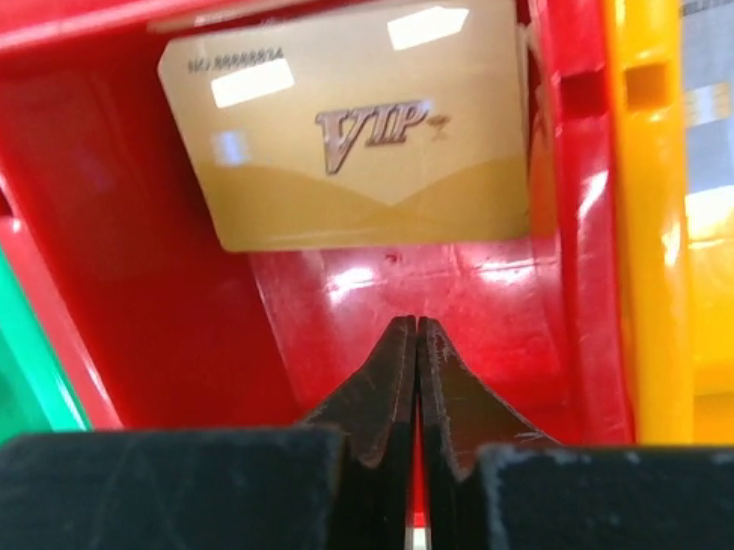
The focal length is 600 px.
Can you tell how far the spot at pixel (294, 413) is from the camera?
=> 22.2 centimeters
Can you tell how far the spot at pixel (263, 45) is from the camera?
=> 14.3 centimeters
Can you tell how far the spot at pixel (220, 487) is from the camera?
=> 3.3 centimeters
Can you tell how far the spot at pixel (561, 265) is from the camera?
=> 10.6 centimeters
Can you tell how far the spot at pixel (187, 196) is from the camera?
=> 16.8 centimeters
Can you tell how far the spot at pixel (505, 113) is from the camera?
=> 13.8 centimeters
